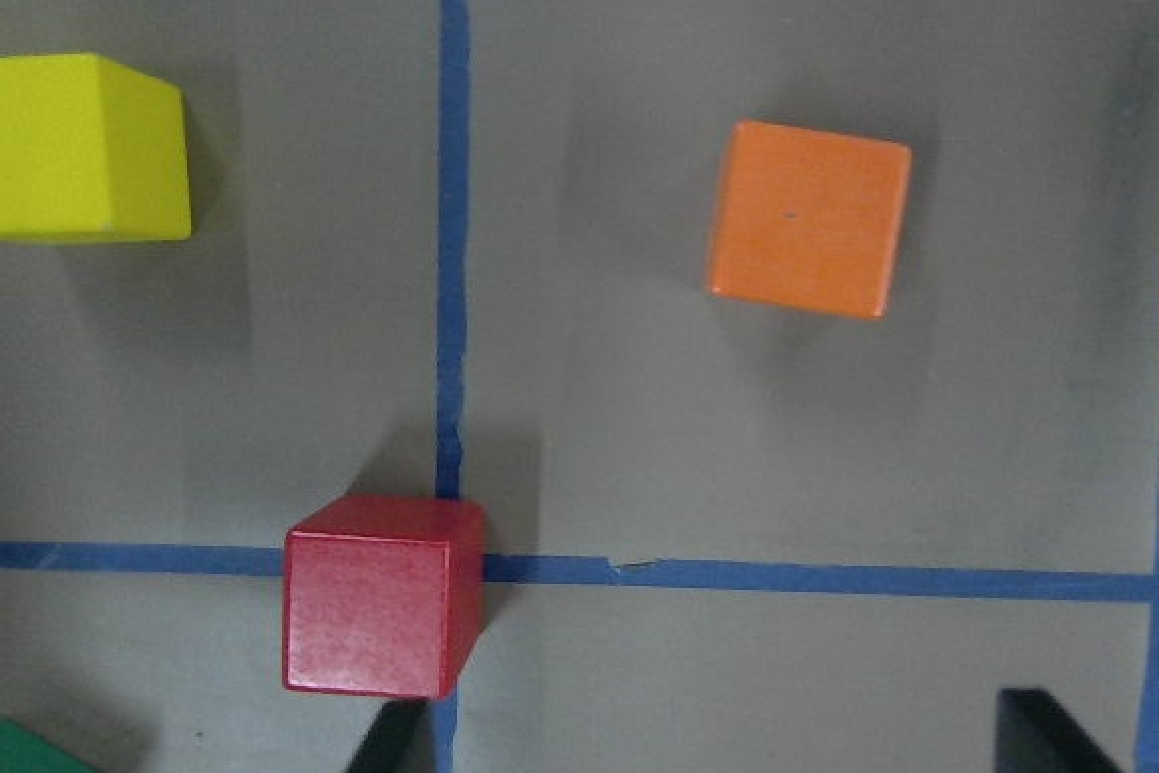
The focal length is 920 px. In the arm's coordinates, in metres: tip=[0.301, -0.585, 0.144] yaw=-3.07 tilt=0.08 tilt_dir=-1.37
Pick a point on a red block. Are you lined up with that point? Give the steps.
Red block: pixel (382, 615)
Spot straight below the gripper: (682, 536)
Error right in the picture: about -0.088 m
Error up in the picture: about -0.011 m
Picture right, in the arm's axes = (cos(yaw), sin(yaw)) = (cos(-3.07), sin(-3.07)) = (-0.997, -0.072)
Picture up, in the arm's axes = (-sin(yaw), cos(yaw)) = (0.072, -0.997)
Move = error right * picture right + error up * picture up = -0.088 * (-0.997, -0.072) + (-0.011) * (0.072, -0.997) = (0.087, 0.017) m
Goal = tip + move = (0.301, -0.585) + (0.087, 0.017) = (0.388, -0.568) m
Distance to move = sqrt(0.087^2 + 0.017^2) = 0.089 m
Lined up (within 0.02 m)? 0.089 >= 0.02, so no
